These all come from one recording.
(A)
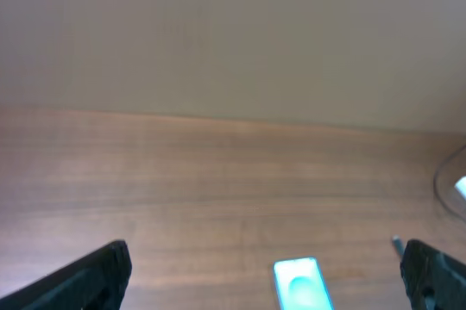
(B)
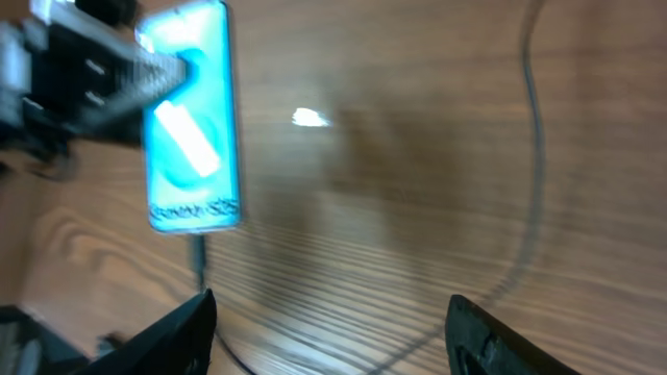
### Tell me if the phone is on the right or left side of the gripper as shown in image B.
left

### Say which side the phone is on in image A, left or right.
right

